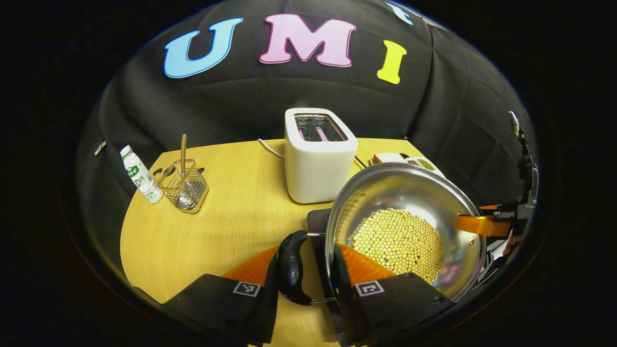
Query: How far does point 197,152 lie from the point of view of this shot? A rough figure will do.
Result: It's about 459 millimetres away.
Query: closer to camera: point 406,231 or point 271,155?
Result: point 406,231
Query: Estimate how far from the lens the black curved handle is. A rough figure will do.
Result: Its depth is about 96 millimetres.
